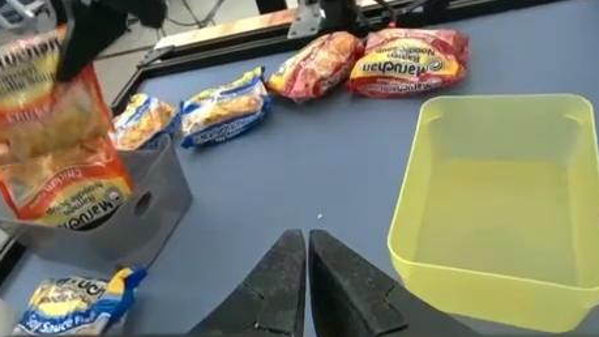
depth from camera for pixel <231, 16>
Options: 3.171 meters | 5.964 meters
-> 3.171 meters
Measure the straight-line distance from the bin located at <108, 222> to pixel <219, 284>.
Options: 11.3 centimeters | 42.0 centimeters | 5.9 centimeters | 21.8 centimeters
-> 11.3 centimeters
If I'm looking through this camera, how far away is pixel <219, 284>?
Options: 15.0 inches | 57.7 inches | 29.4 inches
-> 15.0 inches
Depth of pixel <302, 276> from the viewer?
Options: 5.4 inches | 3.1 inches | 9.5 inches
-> 3.1 inches
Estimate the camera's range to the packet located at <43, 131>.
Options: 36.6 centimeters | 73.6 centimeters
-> 36.6 centimeters
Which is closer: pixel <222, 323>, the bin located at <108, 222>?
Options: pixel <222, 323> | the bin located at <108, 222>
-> pixel <222, 323>
